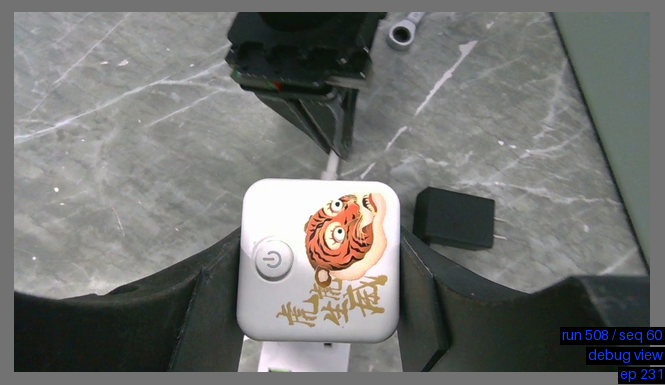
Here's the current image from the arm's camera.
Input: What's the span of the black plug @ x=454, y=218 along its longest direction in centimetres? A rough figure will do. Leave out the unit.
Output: 5
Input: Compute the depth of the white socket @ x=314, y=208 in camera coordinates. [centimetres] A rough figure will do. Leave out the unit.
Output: 11
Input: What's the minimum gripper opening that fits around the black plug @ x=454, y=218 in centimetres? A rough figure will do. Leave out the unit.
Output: 4
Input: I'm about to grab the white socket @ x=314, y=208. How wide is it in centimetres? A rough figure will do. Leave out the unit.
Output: 5
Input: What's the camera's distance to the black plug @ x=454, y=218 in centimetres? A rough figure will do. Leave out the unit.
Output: 21
